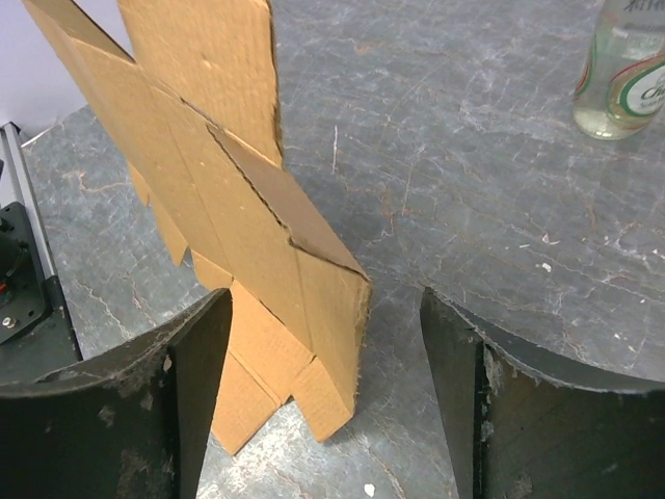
The point at [298, 80] or the point at [453, 135], farther from camera? Reply in plain English.
That's the point at [298, 80].
what is distance of the point at [181, 89] to the camera
Reply in plain English.
That's 5.9 inches.
So how far away from us is the point at [362, 110] in this picture? Reply in plain English.
The camera is 17.5 inches from the point at [362, 110].
Please tell me whether the point at [647, 142] or the point at [185, 477] is farther from the camera. Reply in plain English.
The point at [647, 142].
Based on this photo, what's the distance between the point at [298, 80] and the point at [647, 142]? Reply in plain English.
It's about 14.5 inches.
I'd like the distance from the camera to the point at [383, 171]. Reply in plain English.
Somewhere near 15.5 inches.
Distance, the point at [383, 171] to the point at [181, 89]? Reply in plain English.
10.5 inches
